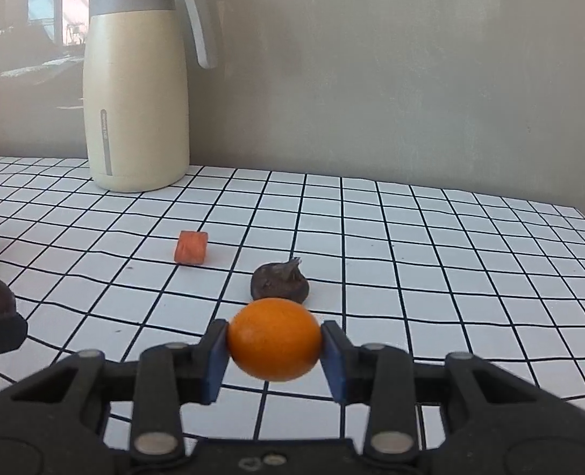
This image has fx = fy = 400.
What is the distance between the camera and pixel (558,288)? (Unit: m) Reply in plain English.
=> The distance from the camera to pixel (558,288) is 0.34m.
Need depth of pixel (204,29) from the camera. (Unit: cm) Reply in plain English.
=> Pixel (204,29) has a depth from the camera of 39cm.
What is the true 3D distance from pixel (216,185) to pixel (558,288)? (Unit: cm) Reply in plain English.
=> Between pixel (216,185) and pixel (558,288), the distance is 41cm.
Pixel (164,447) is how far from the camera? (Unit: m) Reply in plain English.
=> Pixel (164,447) appears at a camera distance of 0.05m.
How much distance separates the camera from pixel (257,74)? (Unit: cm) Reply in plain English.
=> The estimated depth of pixel (257,74) from the camera is 51cm.
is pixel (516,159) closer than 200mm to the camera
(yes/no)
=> no
